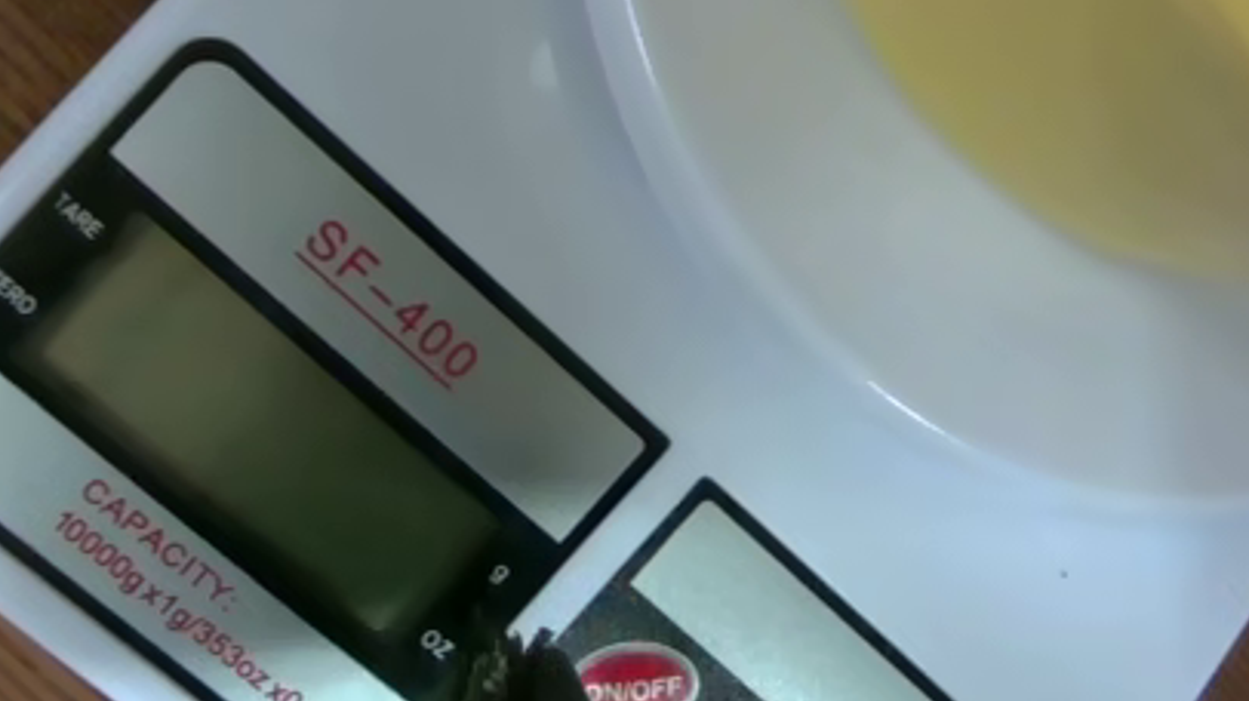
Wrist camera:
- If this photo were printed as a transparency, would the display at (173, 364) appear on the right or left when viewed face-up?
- left
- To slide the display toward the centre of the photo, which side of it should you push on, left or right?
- left
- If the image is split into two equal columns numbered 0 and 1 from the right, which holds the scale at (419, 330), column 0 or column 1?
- column 1
